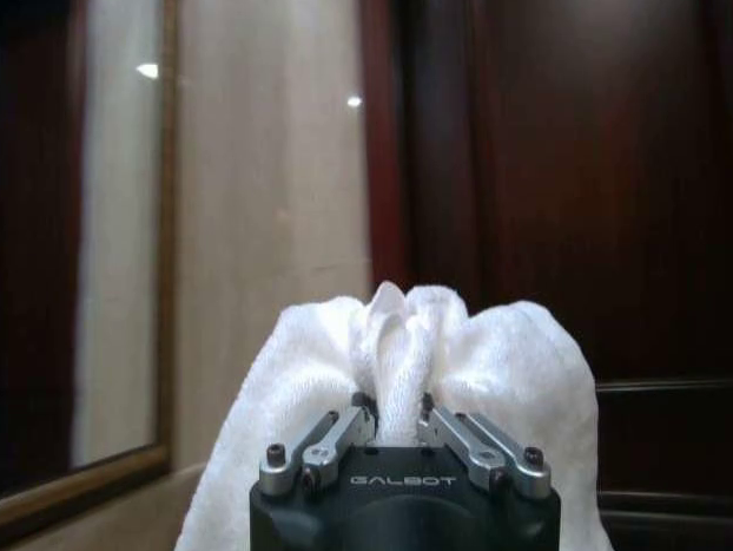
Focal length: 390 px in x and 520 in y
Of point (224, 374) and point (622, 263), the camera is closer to point (622, 263).
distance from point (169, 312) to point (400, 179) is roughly 47.4 cm
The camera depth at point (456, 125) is 80.5 cm.
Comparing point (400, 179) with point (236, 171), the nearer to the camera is point (400, 179).
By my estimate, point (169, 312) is 72.9 cm from the camera.
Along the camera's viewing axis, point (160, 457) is 67.3 cm out.
